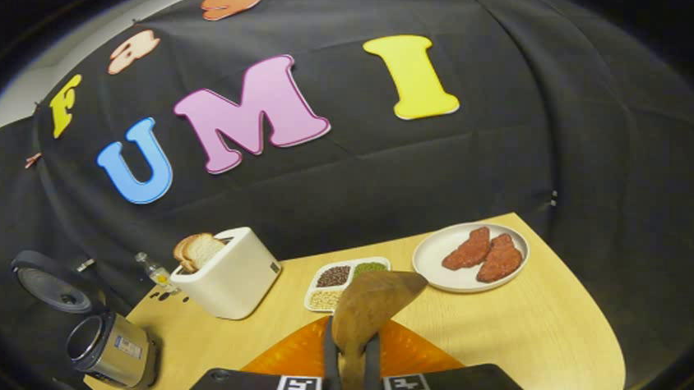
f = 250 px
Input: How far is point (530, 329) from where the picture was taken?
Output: 0.194 meters
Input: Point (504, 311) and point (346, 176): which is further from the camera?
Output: point (346, 176)
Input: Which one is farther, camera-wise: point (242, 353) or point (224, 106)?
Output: point (224, 106)
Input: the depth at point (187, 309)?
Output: 0.495 meters
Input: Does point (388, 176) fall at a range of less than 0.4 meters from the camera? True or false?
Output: false
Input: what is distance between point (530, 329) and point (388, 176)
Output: 0.472 meters
